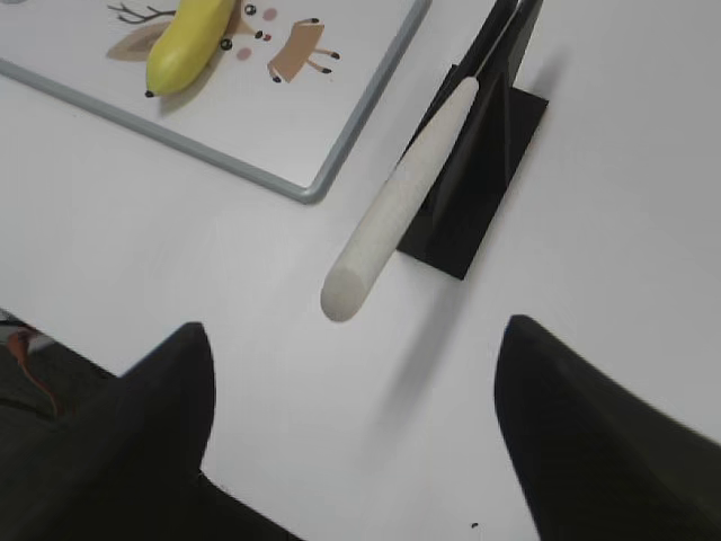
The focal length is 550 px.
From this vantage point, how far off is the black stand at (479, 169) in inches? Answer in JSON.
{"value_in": 15.2}
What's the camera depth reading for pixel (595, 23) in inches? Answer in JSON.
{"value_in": 17.4}
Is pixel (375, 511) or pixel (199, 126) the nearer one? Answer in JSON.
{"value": "pixel (375, 511)"}
